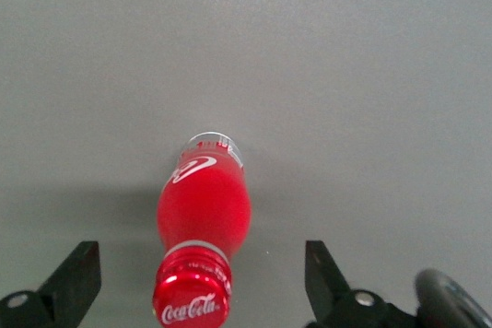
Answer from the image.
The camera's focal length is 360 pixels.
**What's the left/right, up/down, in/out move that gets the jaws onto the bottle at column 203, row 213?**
Right 0.002 m, up 0.017 m, back 0.003 m

